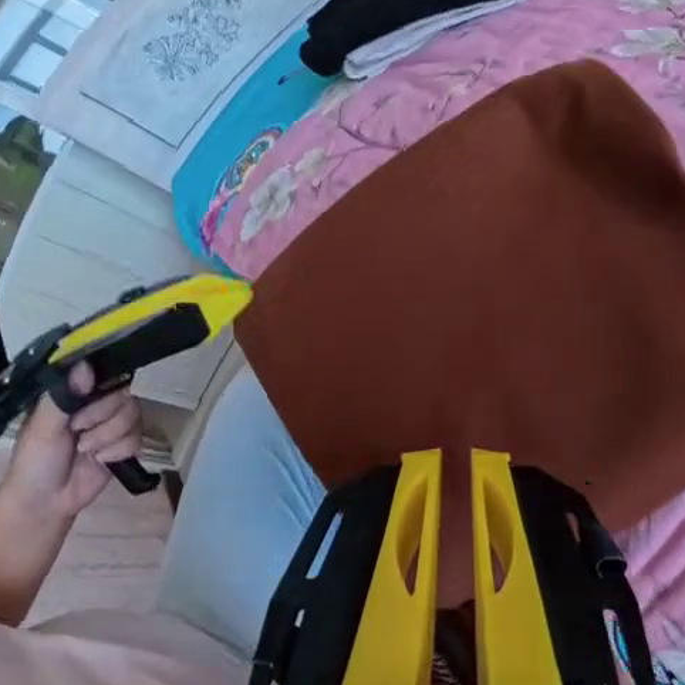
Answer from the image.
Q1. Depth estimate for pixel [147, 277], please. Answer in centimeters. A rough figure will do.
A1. 125

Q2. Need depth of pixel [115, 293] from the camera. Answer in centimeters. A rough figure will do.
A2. 121

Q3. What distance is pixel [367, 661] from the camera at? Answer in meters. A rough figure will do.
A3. 0.05

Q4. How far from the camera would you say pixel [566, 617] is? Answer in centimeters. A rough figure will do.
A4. 5

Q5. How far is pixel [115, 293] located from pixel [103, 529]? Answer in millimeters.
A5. 714

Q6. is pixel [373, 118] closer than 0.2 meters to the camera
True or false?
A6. false

